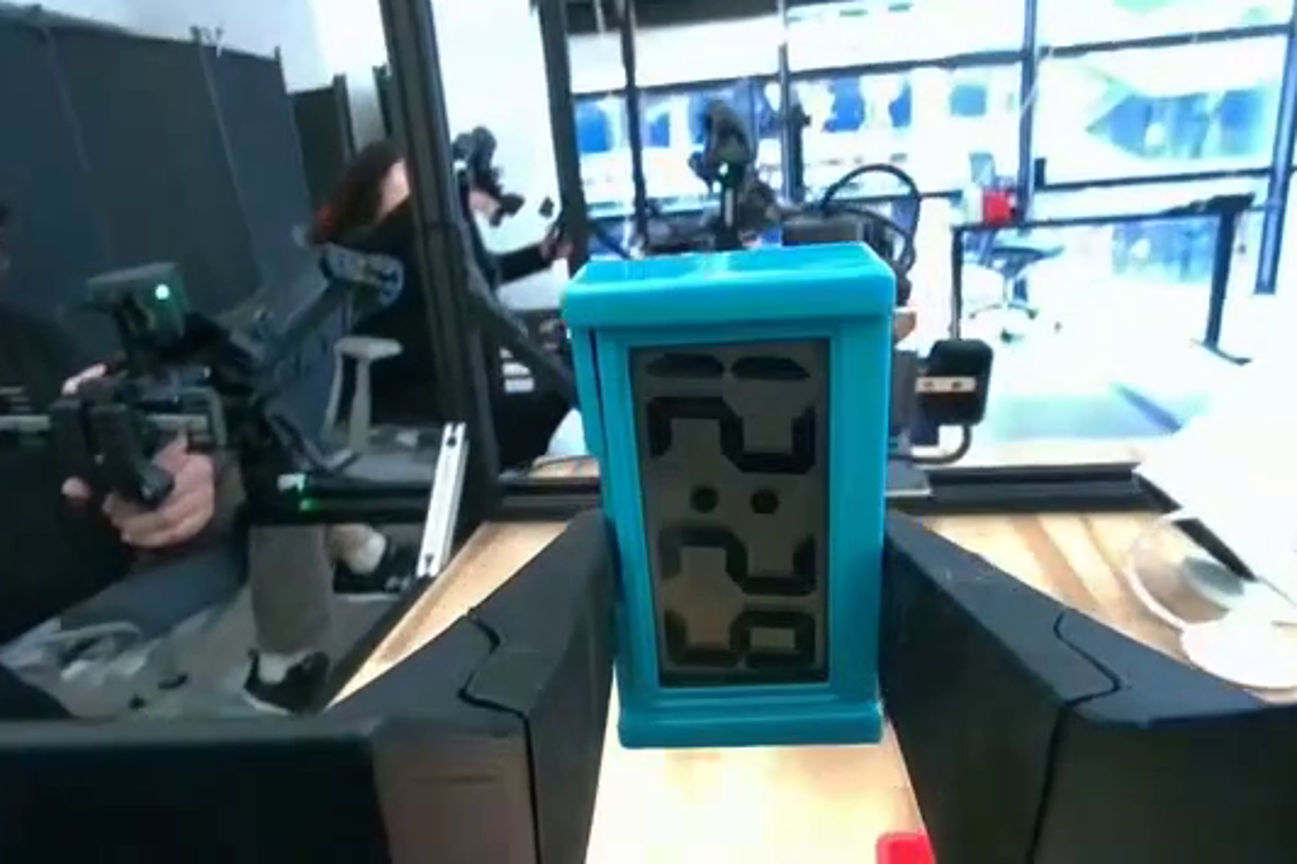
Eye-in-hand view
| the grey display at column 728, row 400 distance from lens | 9 centimeters. |
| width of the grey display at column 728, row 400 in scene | 2 centimeters. |
